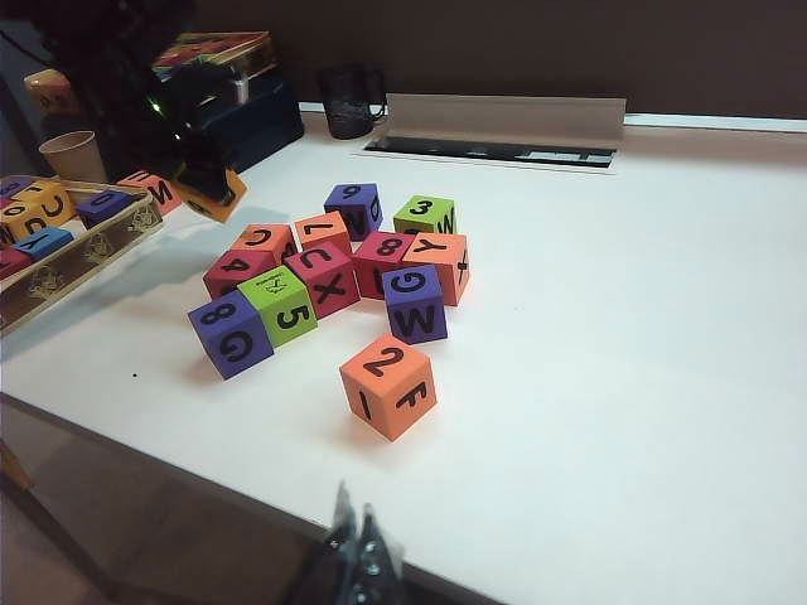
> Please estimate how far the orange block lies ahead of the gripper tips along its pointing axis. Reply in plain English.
Ignoring sideways offset, the orange block is ahead of the fingertips along the tool axis by 25.9 cm.
